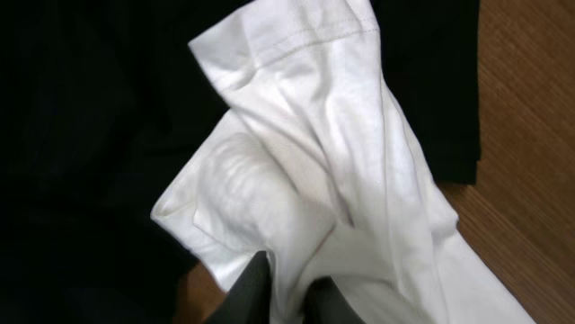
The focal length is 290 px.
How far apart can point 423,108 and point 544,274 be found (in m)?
0.131

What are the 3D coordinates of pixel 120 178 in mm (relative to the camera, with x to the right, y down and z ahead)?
(-92, 9, 159)

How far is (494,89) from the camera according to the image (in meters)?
0.191

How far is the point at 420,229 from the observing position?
0.143 meters

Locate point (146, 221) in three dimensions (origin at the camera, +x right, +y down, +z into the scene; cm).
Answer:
(-7.7, 3.2, 15.8)

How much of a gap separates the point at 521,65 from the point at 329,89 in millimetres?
152

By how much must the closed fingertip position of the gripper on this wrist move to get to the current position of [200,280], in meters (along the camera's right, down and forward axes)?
(-0.048, 0.032, 0.068)

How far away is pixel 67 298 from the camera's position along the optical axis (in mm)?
144

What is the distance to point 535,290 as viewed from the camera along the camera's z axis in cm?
18.1

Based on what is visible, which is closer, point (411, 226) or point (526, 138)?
point (411, 226)

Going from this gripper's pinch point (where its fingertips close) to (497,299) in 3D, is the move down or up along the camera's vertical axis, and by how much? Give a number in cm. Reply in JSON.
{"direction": "down", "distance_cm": 4.2}

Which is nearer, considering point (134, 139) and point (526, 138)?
point (134, 139)

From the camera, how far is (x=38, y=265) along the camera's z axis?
0.144m

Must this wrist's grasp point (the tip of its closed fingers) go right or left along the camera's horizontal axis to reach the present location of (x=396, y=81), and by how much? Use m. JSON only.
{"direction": "right", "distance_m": 0.067}

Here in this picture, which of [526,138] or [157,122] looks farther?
[526,138]

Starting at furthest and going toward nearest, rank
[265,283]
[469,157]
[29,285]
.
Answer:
[469,157]
[29,285]
[265,283]

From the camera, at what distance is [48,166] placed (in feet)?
0.515

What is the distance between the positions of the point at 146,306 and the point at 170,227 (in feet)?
0.146

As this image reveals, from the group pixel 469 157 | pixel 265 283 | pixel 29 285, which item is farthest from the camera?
pixel 469 157

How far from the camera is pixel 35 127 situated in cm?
16.0

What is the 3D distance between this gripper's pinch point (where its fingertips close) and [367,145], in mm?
69

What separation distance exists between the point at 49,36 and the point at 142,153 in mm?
87

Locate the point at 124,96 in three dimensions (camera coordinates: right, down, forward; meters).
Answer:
(-0.093, -0.037, 0.164)

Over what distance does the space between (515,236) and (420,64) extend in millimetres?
124

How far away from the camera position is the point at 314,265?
8.2 cm

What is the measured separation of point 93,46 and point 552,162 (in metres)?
0.295

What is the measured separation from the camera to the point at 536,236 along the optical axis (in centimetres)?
18.4
